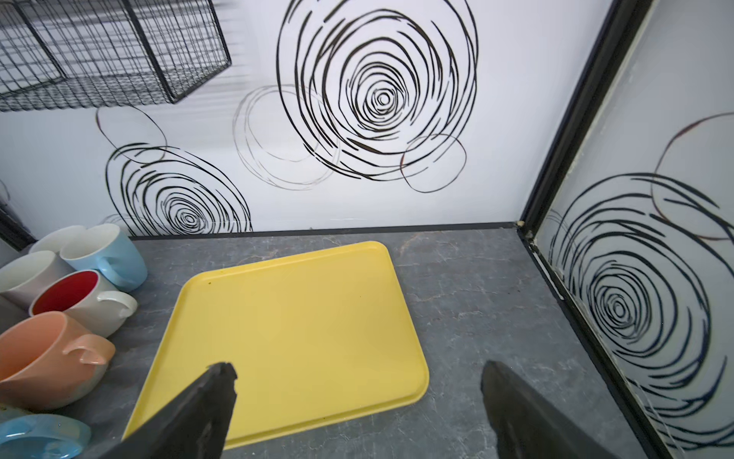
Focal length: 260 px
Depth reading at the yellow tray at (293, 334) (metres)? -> 0.394
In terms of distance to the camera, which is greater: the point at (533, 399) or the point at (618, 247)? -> point at (618, 247)
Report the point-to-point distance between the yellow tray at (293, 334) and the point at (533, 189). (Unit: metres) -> 0.513
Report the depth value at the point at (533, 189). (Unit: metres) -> 0.507
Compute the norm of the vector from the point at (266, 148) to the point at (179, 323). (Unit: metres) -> 0.320
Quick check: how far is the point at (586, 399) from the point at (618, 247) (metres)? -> 0.201
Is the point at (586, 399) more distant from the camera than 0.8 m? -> Nope
